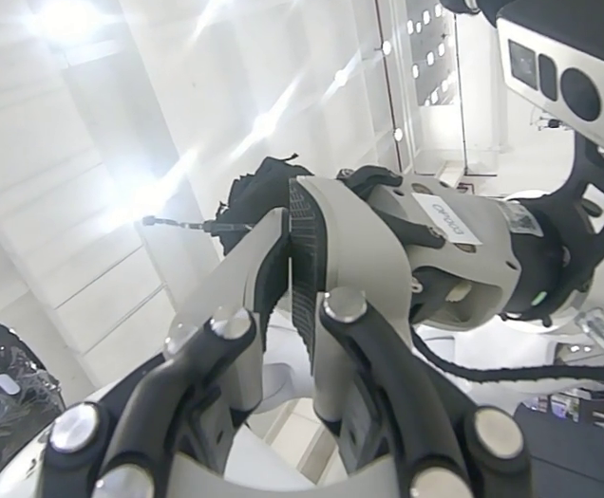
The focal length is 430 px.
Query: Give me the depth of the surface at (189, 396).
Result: 0.08 metres
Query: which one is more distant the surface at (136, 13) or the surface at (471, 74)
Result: The surface at (471, 74)
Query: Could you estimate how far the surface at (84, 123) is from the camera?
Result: 4.76 metres
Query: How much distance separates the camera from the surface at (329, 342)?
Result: 0.09 metres
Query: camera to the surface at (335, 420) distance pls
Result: 0.10 metres
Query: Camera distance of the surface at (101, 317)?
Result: 5.64 metres
